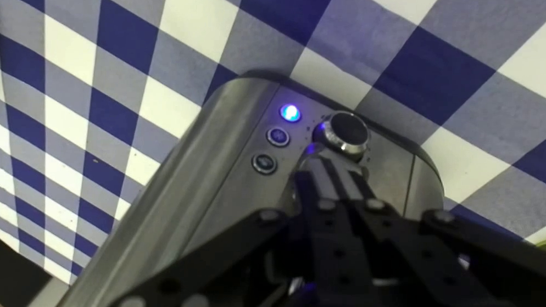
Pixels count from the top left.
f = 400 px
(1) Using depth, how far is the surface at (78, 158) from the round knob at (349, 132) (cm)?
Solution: roughly 29.4 cm
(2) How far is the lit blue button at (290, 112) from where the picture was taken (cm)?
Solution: roughly 21.0 cm
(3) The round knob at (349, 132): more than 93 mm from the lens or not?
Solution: yes
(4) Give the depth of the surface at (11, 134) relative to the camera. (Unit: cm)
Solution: roughly 40.1 cm
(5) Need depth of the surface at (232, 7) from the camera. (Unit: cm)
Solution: roughly 23.1 cm
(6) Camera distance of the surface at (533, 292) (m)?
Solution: roughly 0.101 m
